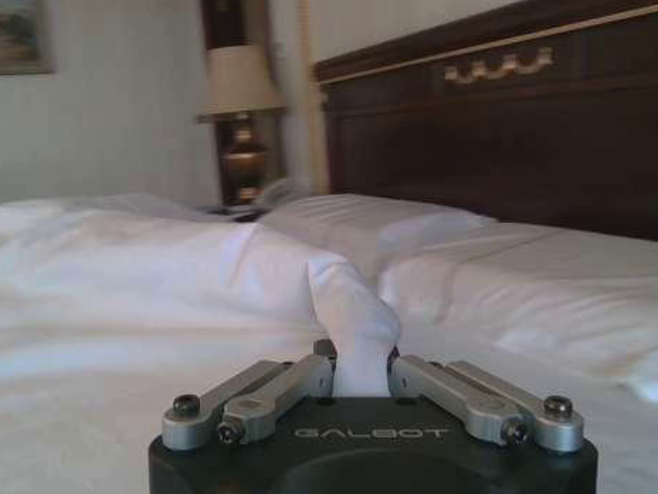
Estimate the camera's range to point (353, 171).
~214 cm.
From the camera's viewpoint, is point (567, 7) closer in than point (248, 34)?
Yes.
Please report the distance between the lens and point (450, 121).
~161 cm.
